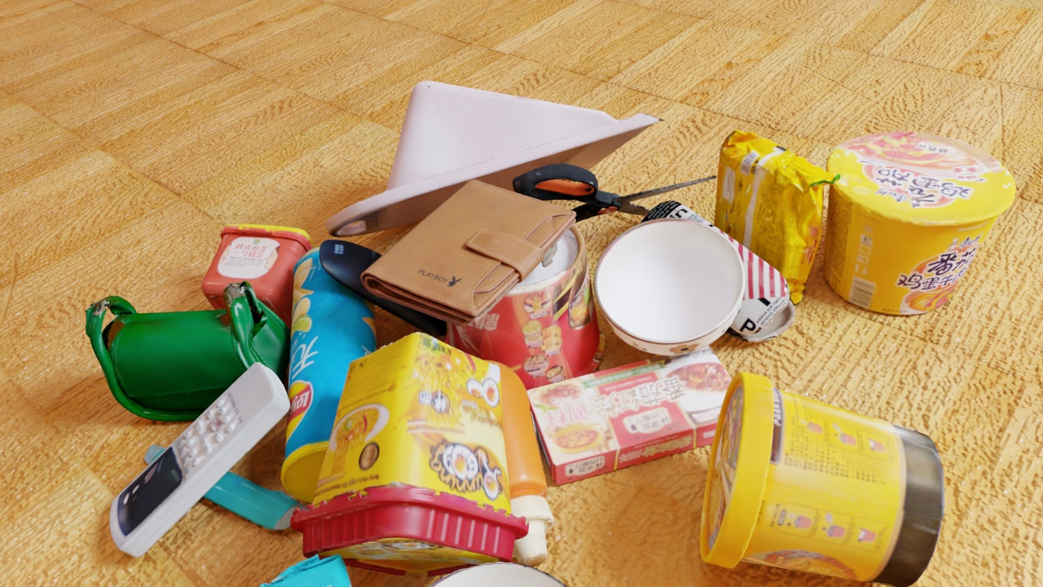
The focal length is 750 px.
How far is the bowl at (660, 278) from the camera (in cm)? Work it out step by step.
Opposite edges: (593, 286), (746, 286)
Physical size ≈ 12.1 cm
Size in the image = 746 − 593 = 153 px
Depth = focal length × physical size ÷ size in the image = 750 × 12.1 ÷ 153 = 59.3 cm
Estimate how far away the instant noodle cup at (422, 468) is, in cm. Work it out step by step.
Opposite edges: (413, 333), (413, 573)
Physical size ≈ 14.8 cm
Size in the image = 573 − 333 = 240 px
Depth = focal length × physical size ÷ size in the image = 750 × 14.8 ÷ 240 = 46.2 cm
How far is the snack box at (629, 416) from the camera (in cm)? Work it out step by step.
Opposite edges: (537, 434), (729, 384)
Physical size ≈ 14.9 cm
Size in the image = √((729 − 537)² + (434 − 384)²) = 198 px
Depth = focal length × physical size ÷ size in the image = 750 × 14.9 ÷ 198 = 56.4 cm
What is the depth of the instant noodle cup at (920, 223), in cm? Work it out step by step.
Opposite edges: (827, 201), (1013, 201)
Physical size ≈ 15.8 cm
Size in the image = 1013 − 827 = 186 px
Depth = focal length × physical size ÷ size in the image = 750 × 15.8 ÷ 186 = 63.7 cm
